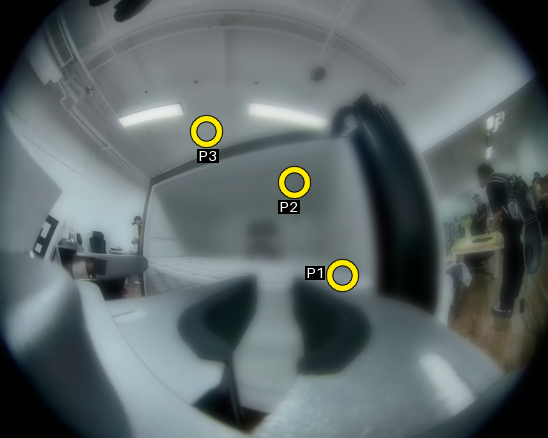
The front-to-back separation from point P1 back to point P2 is 0.1 m.
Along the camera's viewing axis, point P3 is 2.5 m out.
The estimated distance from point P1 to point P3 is 3.5 m.
